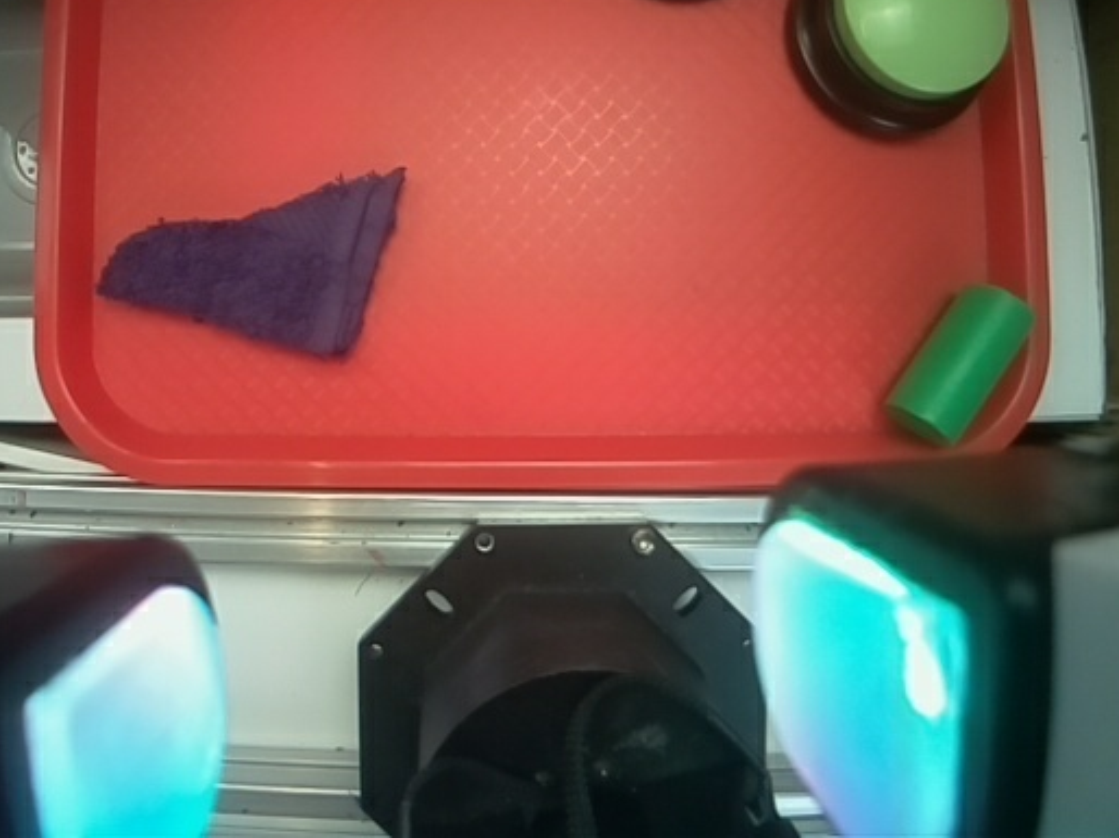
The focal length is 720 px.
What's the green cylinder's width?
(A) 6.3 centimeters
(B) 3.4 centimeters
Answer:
B
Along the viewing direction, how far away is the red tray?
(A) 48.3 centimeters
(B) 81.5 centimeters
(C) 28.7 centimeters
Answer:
C
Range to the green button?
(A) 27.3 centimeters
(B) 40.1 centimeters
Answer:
A
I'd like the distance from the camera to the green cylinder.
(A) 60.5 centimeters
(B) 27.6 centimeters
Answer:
B
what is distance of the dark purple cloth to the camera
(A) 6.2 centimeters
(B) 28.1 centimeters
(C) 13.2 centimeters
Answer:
B
